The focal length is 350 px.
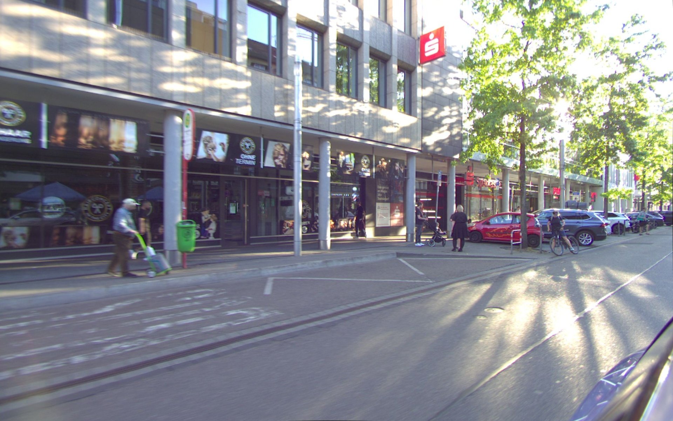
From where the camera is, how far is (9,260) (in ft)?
30.3

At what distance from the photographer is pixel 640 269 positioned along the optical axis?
8.88m

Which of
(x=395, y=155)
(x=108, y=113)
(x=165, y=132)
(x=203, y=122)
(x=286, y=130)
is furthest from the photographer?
(x=395, y=155)

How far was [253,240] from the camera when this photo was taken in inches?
549

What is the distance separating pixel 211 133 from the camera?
9662 mm

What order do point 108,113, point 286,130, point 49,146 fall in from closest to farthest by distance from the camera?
1. point 49,146
2. point 108,113
3. point 286,130

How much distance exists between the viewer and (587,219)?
16331 mm

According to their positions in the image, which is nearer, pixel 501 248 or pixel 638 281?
pixel 638 281

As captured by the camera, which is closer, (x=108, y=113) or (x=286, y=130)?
(x=108, y=113)

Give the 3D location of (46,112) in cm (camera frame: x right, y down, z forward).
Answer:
(-602, -189, 732)

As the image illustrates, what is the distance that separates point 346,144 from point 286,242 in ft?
14.6

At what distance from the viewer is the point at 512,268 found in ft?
31.5

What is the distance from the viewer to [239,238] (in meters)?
13.5

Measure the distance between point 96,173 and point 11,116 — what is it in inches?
378

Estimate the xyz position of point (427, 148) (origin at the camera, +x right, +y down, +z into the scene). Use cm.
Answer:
(431, -252, 1575)

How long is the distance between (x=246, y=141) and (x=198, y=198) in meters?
9.59

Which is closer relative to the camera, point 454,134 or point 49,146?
point 49,146

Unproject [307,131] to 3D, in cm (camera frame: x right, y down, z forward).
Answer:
(-82, -241, 1158)

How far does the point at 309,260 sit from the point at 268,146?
3914 mm

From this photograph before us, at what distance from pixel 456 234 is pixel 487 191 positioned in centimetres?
1933

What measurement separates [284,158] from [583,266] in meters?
9.11

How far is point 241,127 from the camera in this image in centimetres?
1119

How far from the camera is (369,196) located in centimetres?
1801
